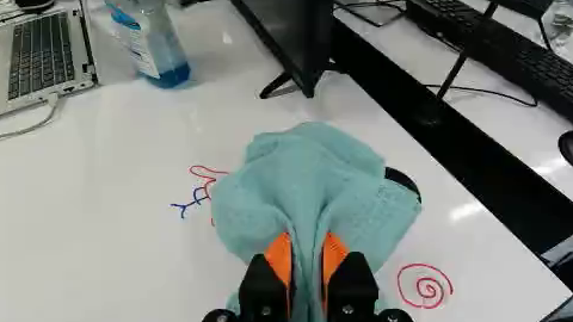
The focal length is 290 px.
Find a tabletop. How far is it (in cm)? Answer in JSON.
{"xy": [54, 298], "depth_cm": 27.6}
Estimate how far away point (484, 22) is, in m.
0.344
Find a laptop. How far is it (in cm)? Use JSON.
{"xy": [39, 60], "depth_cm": 48.9}
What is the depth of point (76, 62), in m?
0.484
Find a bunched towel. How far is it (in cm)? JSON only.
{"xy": [316, 179], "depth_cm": 19.2}
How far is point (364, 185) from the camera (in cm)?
20.3
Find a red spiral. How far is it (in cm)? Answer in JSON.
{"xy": [425, 286], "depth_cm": 28.3}
